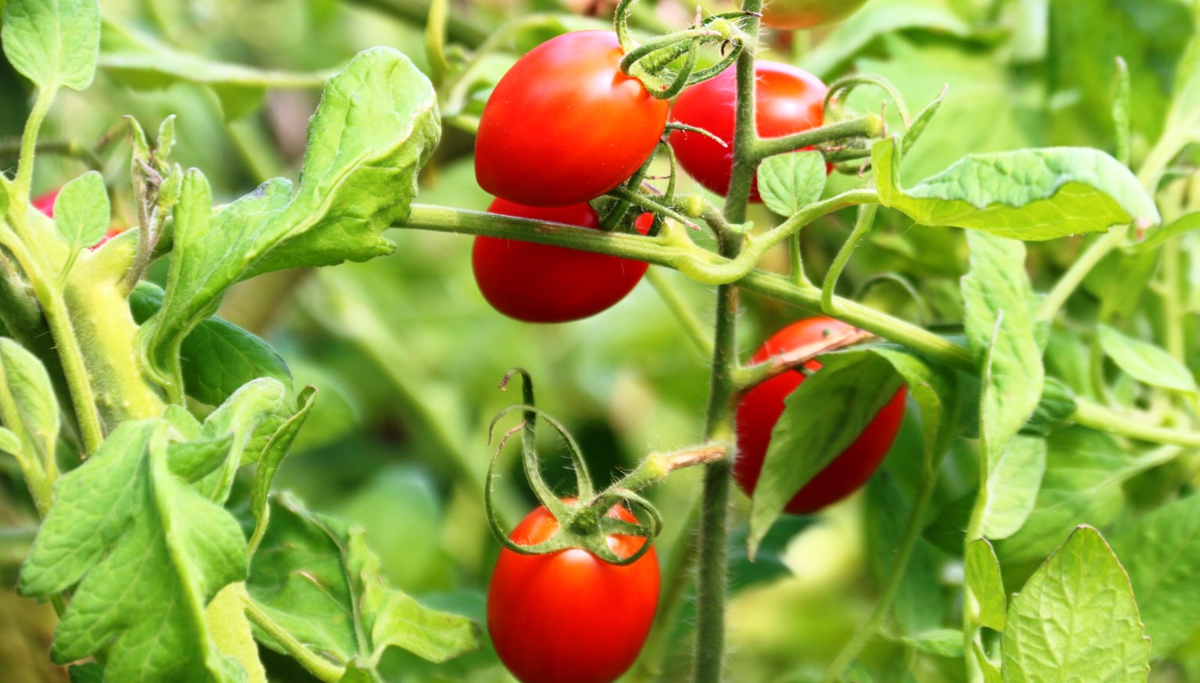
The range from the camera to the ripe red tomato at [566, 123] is 33 centimetres.
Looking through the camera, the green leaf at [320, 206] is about 32 centimetres away.
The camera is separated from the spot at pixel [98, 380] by 34 centimetres.
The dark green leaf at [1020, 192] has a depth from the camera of 30 centimetres.
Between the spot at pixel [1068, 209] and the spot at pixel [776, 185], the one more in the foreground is the spot at pixel [1068, 209].
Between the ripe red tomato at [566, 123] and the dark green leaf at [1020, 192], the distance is 9 centimetres.
